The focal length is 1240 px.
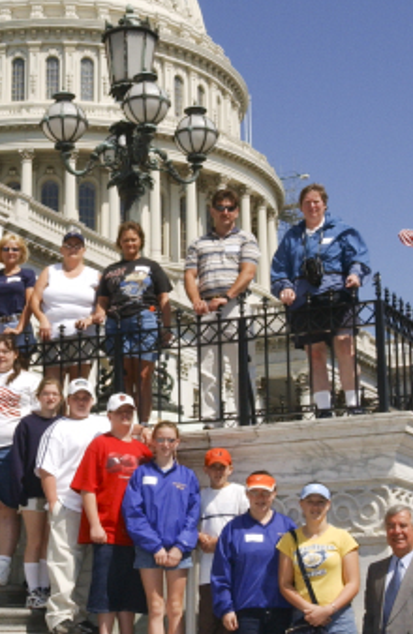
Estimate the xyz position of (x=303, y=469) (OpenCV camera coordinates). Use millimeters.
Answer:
(662, 1054, 8574)

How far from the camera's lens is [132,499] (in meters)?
8.08

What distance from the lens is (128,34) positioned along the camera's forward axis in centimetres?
1288

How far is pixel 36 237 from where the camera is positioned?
92.8ft

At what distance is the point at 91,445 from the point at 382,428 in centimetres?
195

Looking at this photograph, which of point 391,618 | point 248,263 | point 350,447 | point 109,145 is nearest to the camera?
point 391,618

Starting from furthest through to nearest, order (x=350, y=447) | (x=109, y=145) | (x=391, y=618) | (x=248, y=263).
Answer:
(x=109, y=145) > (x=248, y=263) > (x=350, y=447) > (x=391, y=618)

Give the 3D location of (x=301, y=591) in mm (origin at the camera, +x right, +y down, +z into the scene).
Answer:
(558, 1627, 7359)

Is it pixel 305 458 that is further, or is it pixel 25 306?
pixel 25 306

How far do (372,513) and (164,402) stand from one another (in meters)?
3.53

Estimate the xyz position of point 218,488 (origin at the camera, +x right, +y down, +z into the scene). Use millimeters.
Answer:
(82, 1179, 8506)

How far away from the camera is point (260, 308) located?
31.8ft

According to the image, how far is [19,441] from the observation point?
28.7ft

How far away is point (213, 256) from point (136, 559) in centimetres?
291

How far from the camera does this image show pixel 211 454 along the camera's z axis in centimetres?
839

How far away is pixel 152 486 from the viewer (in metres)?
8.09

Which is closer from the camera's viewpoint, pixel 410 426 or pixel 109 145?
pixel 410 426

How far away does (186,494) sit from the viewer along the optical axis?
26.7 feet

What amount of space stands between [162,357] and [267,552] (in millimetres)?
3951

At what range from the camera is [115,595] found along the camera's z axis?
27.4ft

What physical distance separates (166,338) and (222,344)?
2.07 feet

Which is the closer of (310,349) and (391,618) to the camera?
(391,618)

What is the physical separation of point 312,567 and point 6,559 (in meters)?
2.64
